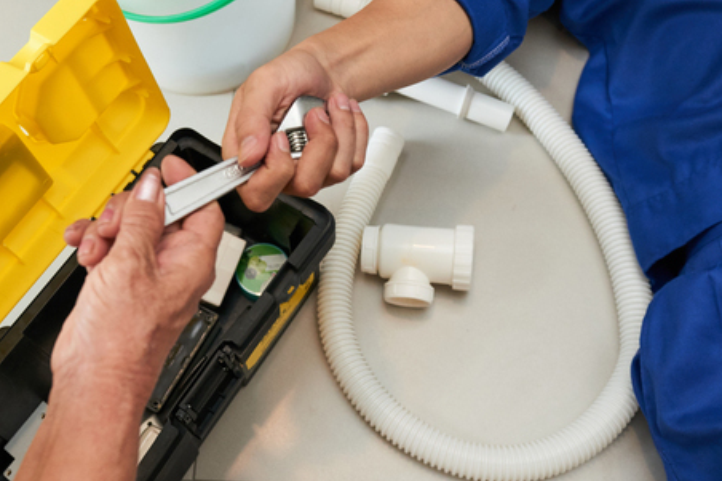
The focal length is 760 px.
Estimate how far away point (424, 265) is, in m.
0.890
